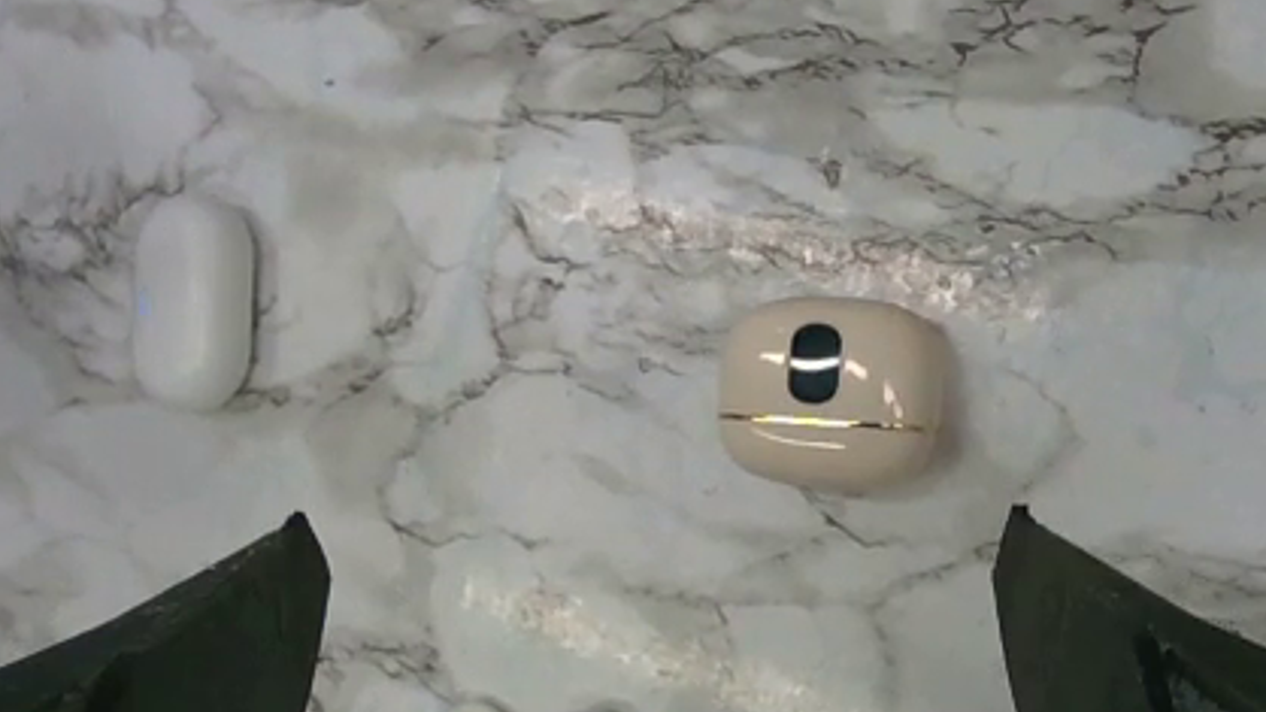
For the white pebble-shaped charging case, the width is 0.036 metres.
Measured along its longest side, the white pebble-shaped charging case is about 0.065 metres.
